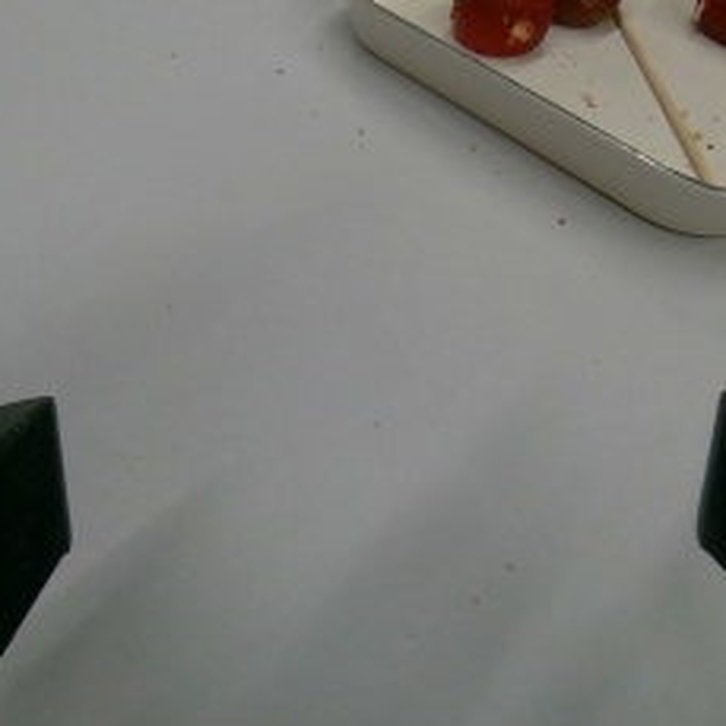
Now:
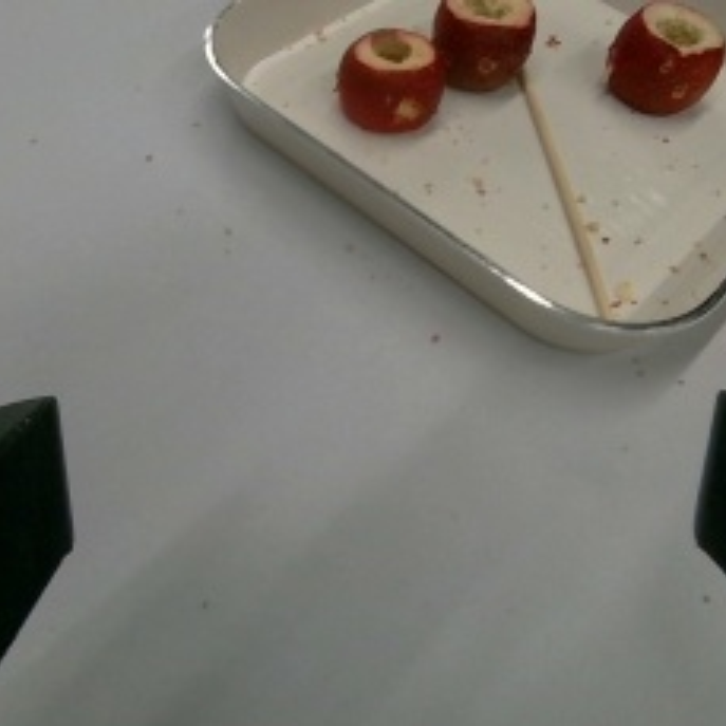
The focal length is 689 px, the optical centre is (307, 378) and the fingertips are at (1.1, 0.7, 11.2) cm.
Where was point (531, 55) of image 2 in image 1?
out of view
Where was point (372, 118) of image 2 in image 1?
[486, 40]
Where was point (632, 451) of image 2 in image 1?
out of view
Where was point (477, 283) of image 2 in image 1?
[600, 170]
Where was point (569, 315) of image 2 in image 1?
[692, 184]
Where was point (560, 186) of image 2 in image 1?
[663, 102]
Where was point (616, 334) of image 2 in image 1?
out of view
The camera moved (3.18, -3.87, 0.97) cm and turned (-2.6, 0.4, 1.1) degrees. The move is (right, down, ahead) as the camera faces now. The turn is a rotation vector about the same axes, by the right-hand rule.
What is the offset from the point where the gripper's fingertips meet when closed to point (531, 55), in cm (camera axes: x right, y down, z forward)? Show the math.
Same point in image 1: out of view, so can't triangulate
Depth ≈ 21.7 cm
Right of the camera = (x - centre x) × depth / focal length = (531 - 307) × 21.7 / 689 = 7.1 cm
Down from the camera = (y - centre y) × depth / focal length = (55 - 378) × 21.7 / 689 = -10.2 cm
Offset = (right, down, depth) - fingertips = (7.1, -10.2, 21.7) - (1.1, 0.7, 11.2) = (6.0, -10.9, 10.5) cm
Between the fingers? no
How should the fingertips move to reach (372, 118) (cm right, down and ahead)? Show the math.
Same point in image 1: (486, 40)
Lens distortion: small
With the camera's turn undone = (486, 40) rotated by (2.6, -0.4, -1.1) degrees = (478, -2)
Parallax in y = -2 - 118 = -120 px
Pixels from centre = -2 - 378 = -380 px
Depth = (focal length × move down - pixels from centre × move ahead) / parallax = (689 × (-3.87) - (-380) × 0.97) / (-120) = (-2666.43 - (-368.6)) / (-120) = -2297.83 / (-120) = 19.1 cm
Right of the camera = (x - centre x) × depth / focal length = (372 - 307) × 19.1 / 689 = 1.8 cm
Down from the camera = (y - centre y) × depth / focal length = (118 - 378) × 19.1 / 689 = -7.2 cm
Offset = (right, down, depth) - fingertips = (1.8, -7.2, 19.1) - (1.1, 0.7, 11.2) = (0.7, -7.9, 7.9) cm
Between the fingers? no
